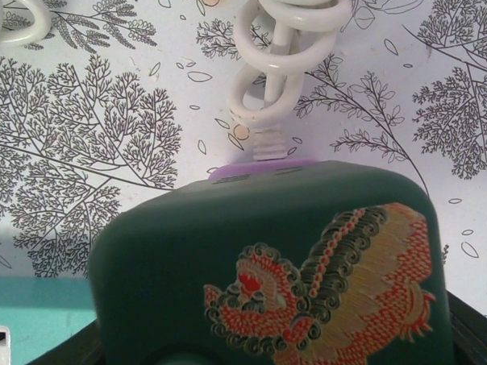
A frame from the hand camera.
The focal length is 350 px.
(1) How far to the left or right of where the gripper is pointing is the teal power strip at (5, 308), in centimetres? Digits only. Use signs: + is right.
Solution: -11.2
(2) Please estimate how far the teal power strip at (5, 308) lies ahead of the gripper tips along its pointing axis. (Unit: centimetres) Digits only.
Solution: 2.4
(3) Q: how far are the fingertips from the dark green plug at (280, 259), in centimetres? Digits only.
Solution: 4.1
